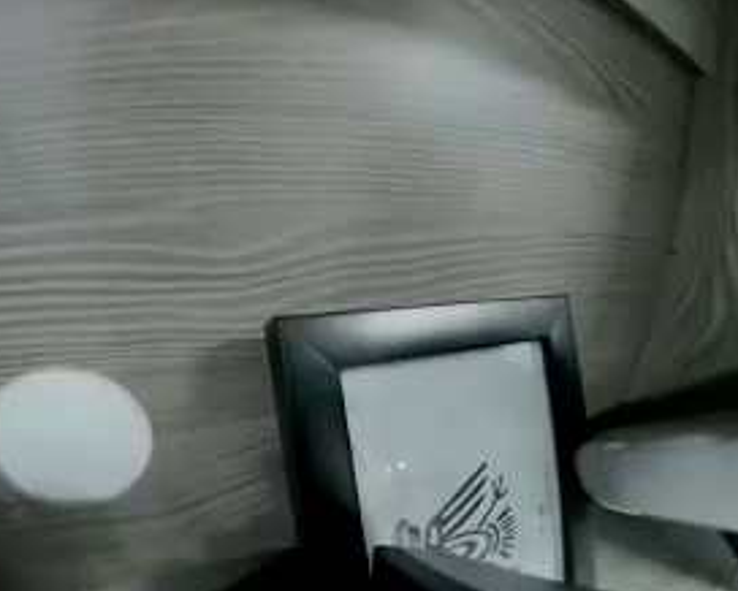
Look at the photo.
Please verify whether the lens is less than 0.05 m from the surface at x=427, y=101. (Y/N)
N.
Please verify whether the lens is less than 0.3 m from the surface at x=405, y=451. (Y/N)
Y.
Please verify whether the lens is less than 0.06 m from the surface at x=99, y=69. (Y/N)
N.
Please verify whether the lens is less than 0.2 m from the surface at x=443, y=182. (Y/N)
Y.
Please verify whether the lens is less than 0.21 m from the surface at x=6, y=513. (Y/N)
Y.
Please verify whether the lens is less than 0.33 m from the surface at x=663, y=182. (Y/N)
Y.
